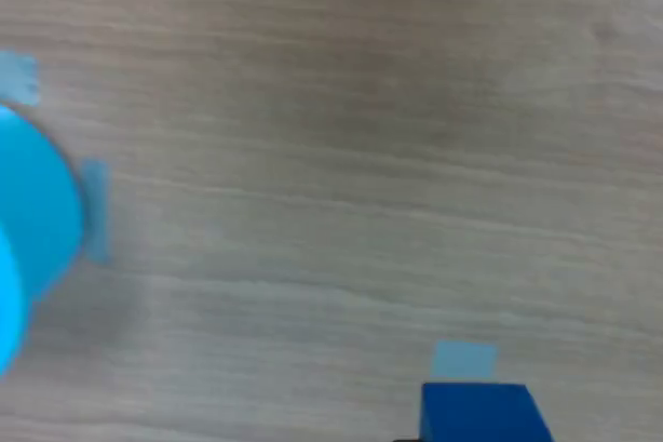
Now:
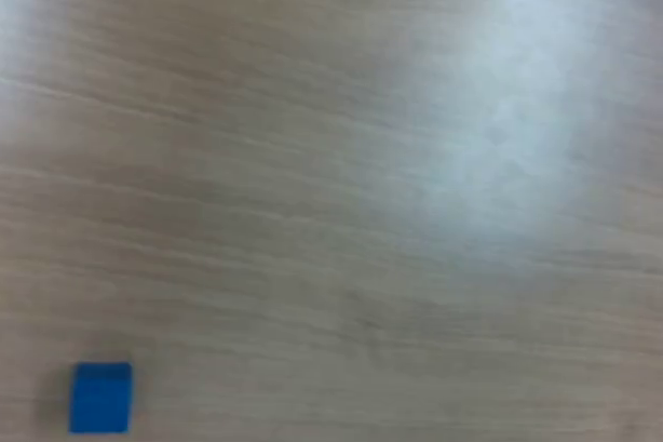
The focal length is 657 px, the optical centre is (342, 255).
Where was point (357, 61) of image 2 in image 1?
out of view
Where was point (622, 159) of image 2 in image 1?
out of view
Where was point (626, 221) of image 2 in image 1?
out of view
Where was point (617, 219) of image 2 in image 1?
out of view
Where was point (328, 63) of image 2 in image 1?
out of view
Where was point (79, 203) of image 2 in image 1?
out of view
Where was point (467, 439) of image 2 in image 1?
out of view
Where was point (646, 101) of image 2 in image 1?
out of view
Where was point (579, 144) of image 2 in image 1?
out of view
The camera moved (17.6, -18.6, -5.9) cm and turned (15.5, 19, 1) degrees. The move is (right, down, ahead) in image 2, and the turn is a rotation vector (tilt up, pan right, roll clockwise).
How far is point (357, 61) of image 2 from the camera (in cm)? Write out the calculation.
In image 1: out of view, so can't triangulate
Depth by eye ≈ 34.0 cm
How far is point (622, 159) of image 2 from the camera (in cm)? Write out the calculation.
In image 1: out of view, so can't triangulate
Depth by eye ≈ 39.6 cm
